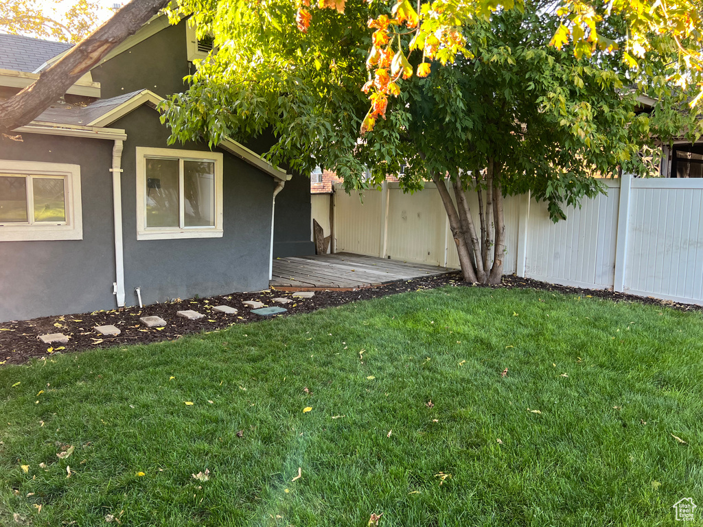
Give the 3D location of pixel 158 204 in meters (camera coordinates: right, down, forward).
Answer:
(-2.76, -0.84, 7.01)

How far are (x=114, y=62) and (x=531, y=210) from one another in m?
7.84

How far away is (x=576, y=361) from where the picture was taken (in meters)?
4.43

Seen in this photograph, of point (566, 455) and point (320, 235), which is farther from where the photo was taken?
point (320, 235)

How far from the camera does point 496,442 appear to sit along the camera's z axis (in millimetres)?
3010

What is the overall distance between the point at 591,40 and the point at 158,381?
3915 mm

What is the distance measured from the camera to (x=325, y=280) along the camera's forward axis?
877cm

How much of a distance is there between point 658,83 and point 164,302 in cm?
724

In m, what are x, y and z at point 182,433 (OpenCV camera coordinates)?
(-1.08, 1.09, 3.15)

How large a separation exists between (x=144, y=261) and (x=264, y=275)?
1.98m

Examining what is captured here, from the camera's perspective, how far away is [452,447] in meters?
2.96

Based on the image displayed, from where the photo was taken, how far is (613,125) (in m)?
6.54

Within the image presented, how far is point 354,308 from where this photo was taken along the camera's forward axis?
6590mm

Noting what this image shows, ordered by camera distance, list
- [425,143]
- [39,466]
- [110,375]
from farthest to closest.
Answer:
1. [425,143]
2. [110,375]
3. [39,466]

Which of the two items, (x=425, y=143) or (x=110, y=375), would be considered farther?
(x=425, y=143)

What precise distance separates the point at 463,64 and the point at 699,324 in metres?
4.48

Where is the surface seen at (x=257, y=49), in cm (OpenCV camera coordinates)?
(-118, -267, 612)

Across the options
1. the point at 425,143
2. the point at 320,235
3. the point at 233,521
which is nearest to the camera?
the point at 233,521

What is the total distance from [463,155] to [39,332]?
20.7 feet

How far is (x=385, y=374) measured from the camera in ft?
13.8

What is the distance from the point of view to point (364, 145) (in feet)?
24.2

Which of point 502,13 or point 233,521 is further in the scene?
point 502,13

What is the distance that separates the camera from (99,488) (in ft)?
8.48
